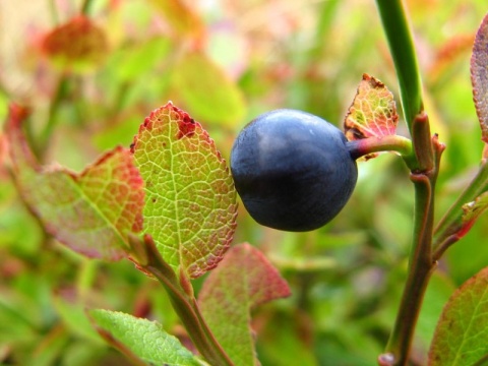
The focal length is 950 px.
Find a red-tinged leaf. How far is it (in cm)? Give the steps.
Position in the image: (185, 190)
Edge pixels: (165, 107), (203, 271)
Span in pixels = √((203 − 165)² + (271 − 107)²) = 168 px
Real span ≈ 1.1 cm
Distance from the camera = focal length × real span ÷ span in pixels = 950 × 1.1 ÷ 168 = 6.2 cm
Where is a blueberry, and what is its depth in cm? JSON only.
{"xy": [293, 170], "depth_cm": 5.8}
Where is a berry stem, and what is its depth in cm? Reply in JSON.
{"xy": [380, 145], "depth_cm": 6.0}
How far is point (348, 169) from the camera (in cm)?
6.0
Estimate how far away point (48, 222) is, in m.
0.06
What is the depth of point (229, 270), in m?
0.07
